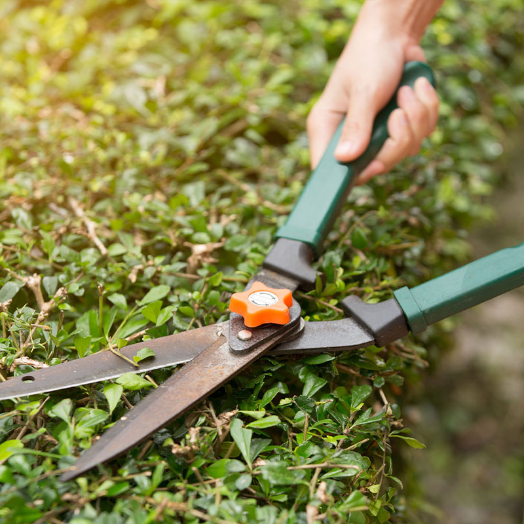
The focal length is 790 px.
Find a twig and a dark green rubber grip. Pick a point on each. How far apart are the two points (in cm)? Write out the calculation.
Twig: at (88, 224), depth ≈ 68.6 cm
Dark green rubber grip: at (339, 175), depth ≈ 69.7 cm
Offset across the image ≈ 22.3 cm
Depth offset = 69.7 − 68.6 = 1.1 cm
Straight-line distance = √(offset across the image² + depth offset²) = √(22.3² + 1.1²) = 22.3 cm
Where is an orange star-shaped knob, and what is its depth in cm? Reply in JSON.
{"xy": [262, 305], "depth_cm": 58.3}
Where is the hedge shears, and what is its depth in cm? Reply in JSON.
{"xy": [280, 309], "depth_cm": 58.0}
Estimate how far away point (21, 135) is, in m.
0.802
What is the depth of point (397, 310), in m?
0.607
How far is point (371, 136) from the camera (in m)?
0.726
